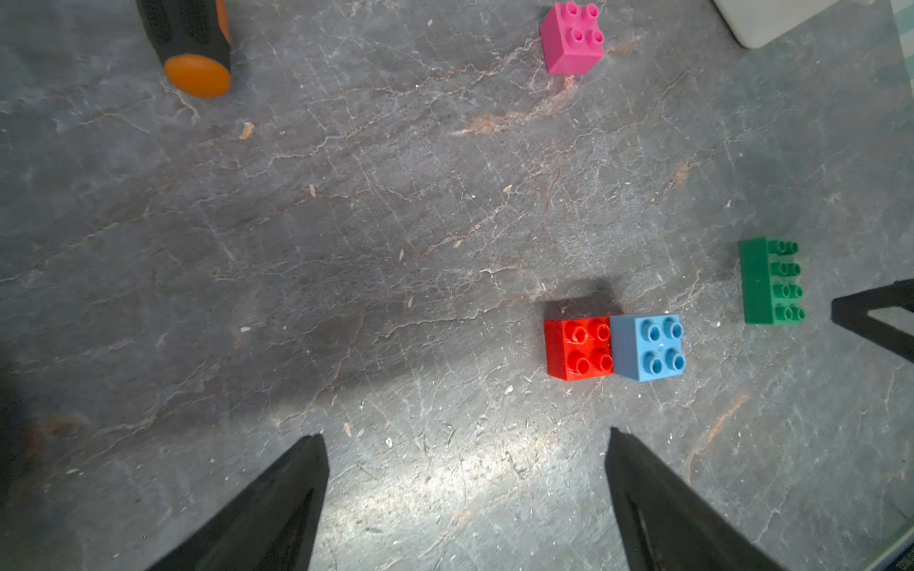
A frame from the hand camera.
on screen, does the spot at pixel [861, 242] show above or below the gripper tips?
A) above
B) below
A
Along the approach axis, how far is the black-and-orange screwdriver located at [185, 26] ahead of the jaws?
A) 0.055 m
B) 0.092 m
B
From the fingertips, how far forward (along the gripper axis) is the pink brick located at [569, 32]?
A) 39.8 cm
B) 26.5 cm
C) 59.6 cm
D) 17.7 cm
D
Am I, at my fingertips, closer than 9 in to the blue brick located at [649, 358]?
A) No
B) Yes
B
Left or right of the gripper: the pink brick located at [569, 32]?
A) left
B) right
B
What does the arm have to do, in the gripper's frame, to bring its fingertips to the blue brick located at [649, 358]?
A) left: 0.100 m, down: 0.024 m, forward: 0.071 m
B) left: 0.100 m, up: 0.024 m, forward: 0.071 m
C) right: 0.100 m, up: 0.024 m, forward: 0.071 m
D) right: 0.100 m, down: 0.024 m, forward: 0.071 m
D
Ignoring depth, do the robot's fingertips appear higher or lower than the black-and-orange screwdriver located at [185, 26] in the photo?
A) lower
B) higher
A
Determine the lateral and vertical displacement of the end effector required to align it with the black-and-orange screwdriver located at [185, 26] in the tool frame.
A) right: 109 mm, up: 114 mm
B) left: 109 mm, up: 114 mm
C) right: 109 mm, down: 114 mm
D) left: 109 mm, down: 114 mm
B
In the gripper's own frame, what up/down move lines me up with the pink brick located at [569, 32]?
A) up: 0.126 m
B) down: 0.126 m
A
